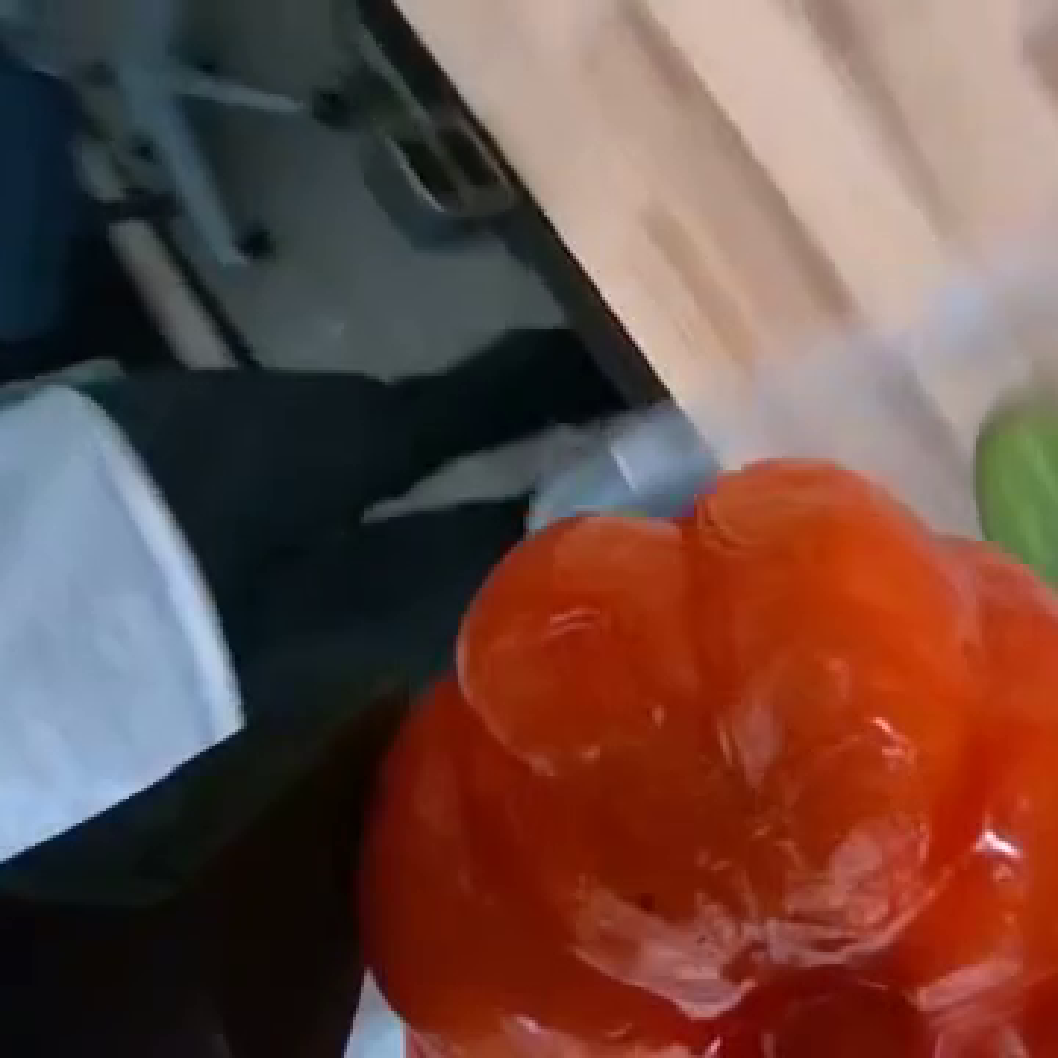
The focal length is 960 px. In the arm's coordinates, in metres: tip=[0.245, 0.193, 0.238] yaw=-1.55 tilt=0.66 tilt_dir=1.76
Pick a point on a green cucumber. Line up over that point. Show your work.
Green cucumber: pixel (1053, 518)
Going straight down, the gripper lands at: (758, 693)
Error right in the image ≈ -0.024 m (measured parallel to the ground, though from here the point appears right of the landing spot)
Error up in the image ≈ -0.072 m (measured parallel to the ground, though from here the point appears above the landing spot)
Image right, in the arm's axes = (cos(yaw), sin(yaw)) = (cos(-1.55), sin(-1.55)) = (0.021, -1.000)
Image up, in the arm's axes = (-sin(yaw), cos(yaw)) = (1.000, 0.021)
Move = error right · image right + error up · image up = -0.024 · (0.021, -1.000) + (-0.072) · (1.000, 0.021) = (-0.073, 0.022) m
New position = tip + move = (0.245, 0.193) + (-0.073, 0.022) = (0.172, 0.215) m
Length of the move = √((-0.073)² + 0.022²) = 0.076 m
Lined up before the move (within 0.02 m)? 0.076 ≥ 0.02, so no
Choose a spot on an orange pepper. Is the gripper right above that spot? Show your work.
Orange pepper: pixel (759, 818)
Going straight down, the gripper lands at: (758, 693)
Error right in the image ≈ 0.018 m
Error up in the image ≈ 0.014 m (measured parallel to the ground, though from here the point appears below the landing spot)
Image right, in the arm's axes = (cos(yaw), sin(yaw)) = (cos(-1.55), sin(-1.55)) = (0.021, -1.000)
Image up, in the arm's axes = (-sin(yaw), cos(yaw)) = (1.000, 0.021)
Move = error right · image right + error up · image up = 0.018 · (0.021, -1.000) + 0.014 · (1.000, 0.021) = (0.014, -0.018) m
New position = tip + move = (0.245, 0.193) + (0.014, -0.018) = (0.259, 0.175) m
Length of the move = √(0.014² + (-0.018)²) = 0.023 m
Lined up (within 0.02 m)? 0.023 ≥ 0.02, so no
